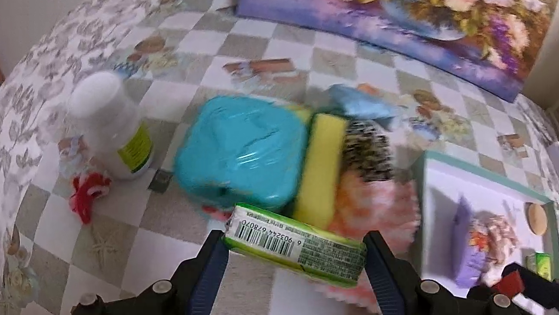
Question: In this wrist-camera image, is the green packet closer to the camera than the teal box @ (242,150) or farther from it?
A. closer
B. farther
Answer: A. closer

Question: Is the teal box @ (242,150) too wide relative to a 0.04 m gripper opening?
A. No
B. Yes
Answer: B. Yes

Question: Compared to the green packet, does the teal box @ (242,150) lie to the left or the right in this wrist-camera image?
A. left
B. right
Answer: A. left

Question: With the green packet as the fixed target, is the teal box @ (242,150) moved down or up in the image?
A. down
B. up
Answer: A. down

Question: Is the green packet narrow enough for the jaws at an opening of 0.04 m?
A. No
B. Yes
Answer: B. Yes

